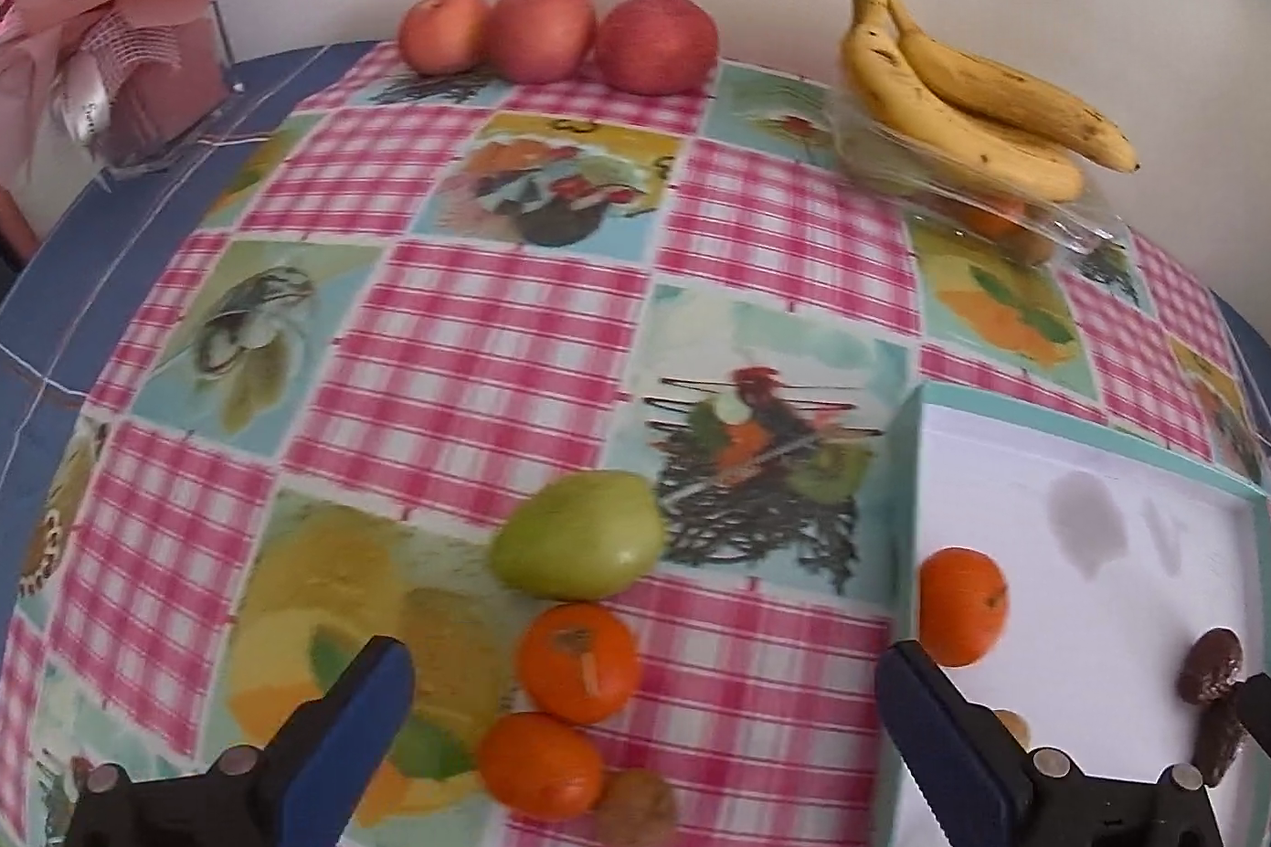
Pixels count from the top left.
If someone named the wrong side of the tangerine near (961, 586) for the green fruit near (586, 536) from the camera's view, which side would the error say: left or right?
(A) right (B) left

(A)

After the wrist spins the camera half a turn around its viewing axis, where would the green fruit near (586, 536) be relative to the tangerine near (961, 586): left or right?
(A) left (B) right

(B)

